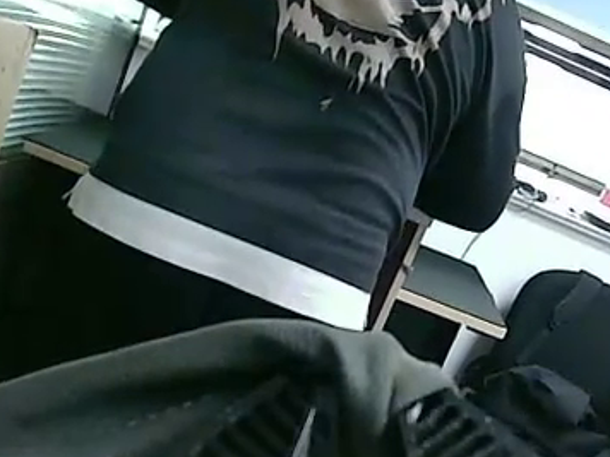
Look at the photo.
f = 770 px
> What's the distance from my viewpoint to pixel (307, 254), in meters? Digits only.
0.90
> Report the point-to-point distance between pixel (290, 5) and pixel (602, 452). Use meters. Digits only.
1.41
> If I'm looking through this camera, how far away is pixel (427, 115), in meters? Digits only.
0.92
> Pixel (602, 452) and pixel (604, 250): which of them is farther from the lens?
pixel (604, 250)
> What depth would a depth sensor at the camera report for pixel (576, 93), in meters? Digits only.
2.33
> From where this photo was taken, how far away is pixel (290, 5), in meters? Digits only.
0.88
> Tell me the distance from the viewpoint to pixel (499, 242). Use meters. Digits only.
2.45
